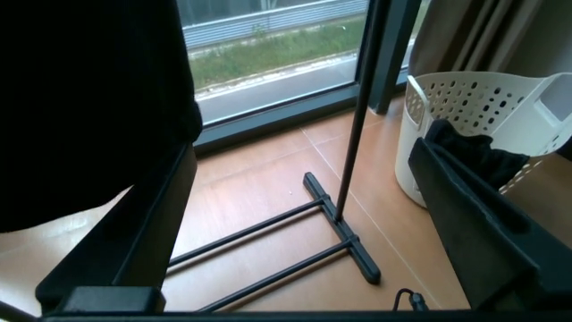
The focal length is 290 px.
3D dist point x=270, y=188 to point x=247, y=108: 33 cm
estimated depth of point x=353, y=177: 96 cm
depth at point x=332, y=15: 98 cm
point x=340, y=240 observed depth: 81 cm
